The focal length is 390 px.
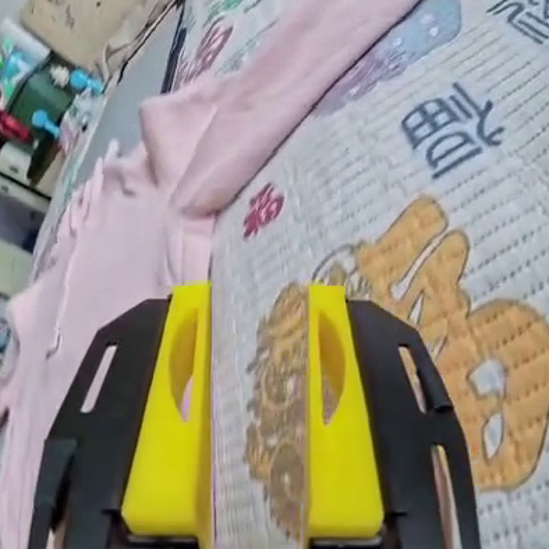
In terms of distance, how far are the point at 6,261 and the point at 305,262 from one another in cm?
441.5

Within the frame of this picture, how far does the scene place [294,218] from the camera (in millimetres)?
445

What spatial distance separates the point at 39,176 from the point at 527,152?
352.9cm

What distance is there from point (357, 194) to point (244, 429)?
260 millimetres

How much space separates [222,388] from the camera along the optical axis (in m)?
0.41

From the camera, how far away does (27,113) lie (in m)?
2.78

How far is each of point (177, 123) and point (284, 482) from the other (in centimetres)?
65.1

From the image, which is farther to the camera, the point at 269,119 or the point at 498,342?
the point at 269,119

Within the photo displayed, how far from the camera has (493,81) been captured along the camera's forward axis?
33.7 cm

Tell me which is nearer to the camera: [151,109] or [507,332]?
[507,332]

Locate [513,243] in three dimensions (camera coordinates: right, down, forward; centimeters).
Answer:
(18.0, -2.6, 26.9)

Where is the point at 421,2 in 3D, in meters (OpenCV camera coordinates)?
(0.207, -0.384, 0.466)

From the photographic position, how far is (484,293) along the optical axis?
0.27m

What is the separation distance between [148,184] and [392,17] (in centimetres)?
53.8

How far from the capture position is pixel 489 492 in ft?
0.68

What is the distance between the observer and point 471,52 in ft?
1.22

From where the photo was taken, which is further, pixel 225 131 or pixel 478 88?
pixel 225 131

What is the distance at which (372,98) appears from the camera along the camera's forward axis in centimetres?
44.2

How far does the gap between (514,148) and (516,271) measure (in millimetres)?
115

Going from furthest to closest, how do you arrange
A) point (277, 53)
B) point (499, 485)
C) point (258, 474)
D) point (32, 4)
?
1. point (32, 4)
2. point (277, 53)
3. point (258, 474)
4. point (499, 485)

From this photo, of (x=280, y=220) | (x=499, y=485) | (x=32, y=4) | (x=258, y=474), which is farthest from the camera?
(x=32, y=4)

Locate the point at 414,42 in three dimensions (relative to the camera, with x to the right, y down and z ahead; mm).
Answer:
(176, -293, 438)

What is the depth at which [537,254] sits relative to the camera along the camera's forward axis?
25.3 cm
